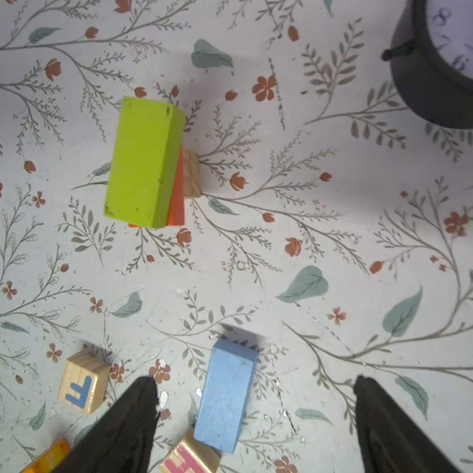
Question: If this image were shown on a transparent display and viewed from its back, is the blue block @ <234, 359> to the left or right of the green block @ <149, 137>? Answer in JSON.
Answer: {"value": "left"}

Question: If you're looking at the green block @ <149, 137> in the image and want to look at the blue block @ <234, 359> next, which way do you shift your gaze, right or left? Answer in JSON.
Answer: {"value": "right"}

